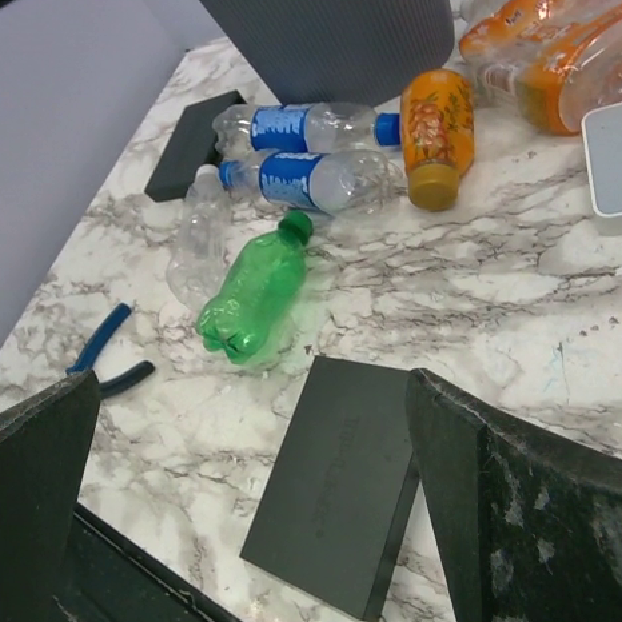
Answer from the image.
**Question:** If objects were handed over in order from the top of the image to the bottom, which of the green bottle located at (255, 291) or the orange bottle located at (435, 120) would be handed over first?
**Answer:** the orange bottle

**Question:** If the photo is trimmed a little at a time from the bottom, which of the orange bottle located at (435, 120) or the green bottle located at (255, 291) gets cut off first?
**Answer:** the green bottle

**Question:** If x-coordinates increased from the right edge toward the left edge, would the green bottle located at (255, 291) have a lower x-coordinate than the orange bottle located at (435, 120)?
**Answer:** no

